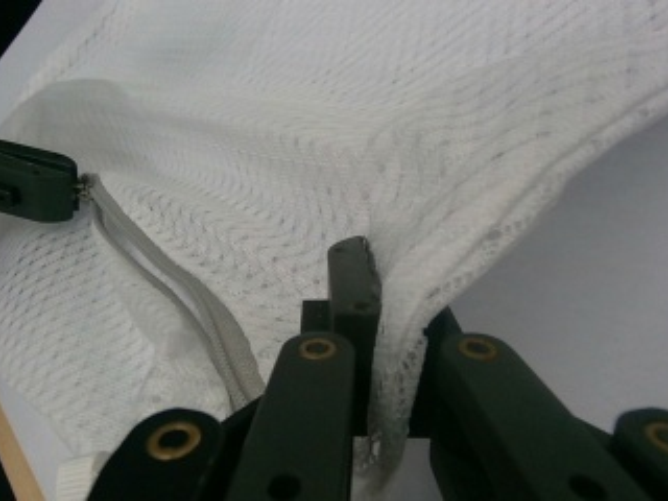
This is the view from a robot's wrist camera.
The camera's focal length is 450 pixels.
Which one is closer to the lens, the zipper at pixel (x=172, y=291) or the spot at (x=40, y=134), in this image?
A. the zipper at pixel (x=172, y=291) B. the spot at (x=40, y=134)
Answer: A
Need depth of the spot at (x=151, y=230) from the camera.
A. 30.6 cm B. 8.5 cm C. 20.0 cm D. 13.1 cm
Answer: C
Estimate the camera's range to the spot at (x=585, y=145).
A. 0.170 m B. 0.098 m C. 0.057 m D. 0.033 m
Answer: B
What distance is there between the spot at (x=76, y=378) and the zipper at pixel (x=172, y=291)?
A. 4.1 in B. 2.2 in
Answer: B
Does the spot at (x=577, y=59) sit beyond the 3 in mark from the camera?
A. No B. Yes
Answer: B
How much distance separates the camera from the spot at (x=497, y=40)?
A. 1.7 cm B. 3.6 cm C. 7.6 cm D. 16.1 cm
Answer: D
